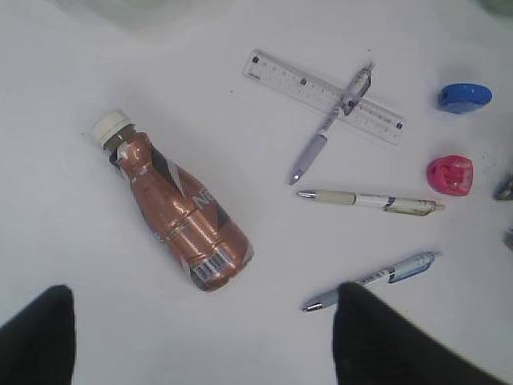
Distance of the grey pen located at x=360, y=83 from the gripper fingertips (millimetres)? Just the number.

408

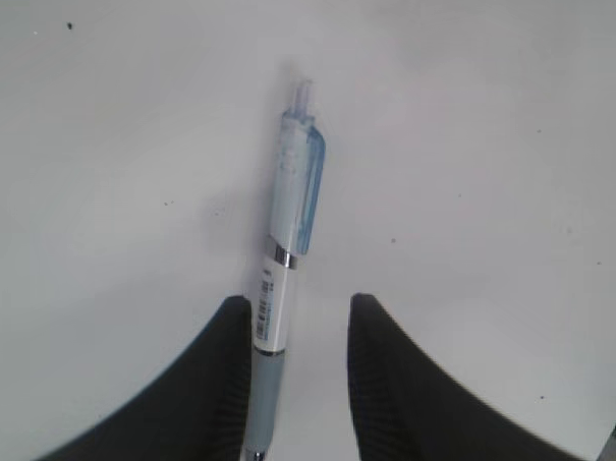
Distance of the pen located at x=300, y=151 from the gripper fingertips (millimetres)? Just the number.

64

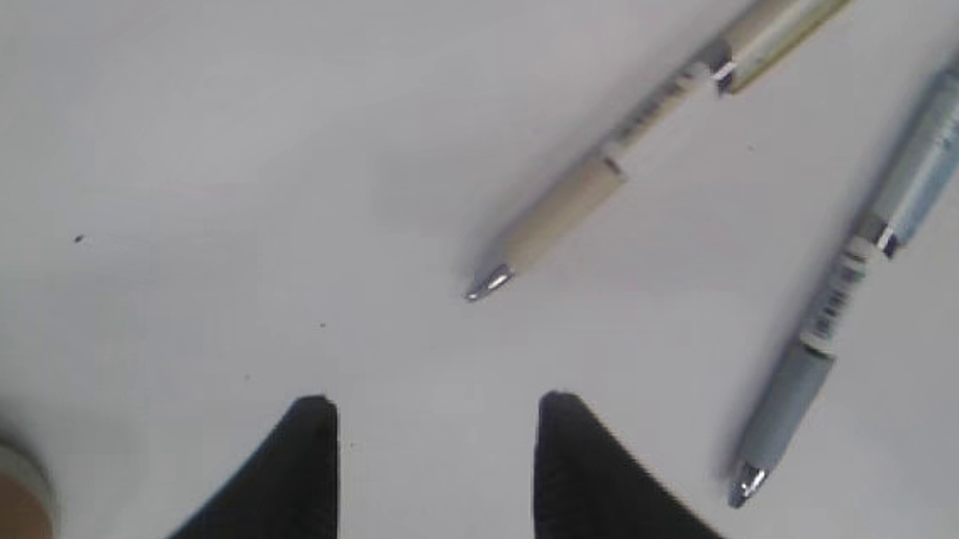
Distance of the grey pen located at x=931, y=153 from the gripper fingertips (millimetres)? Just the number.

177

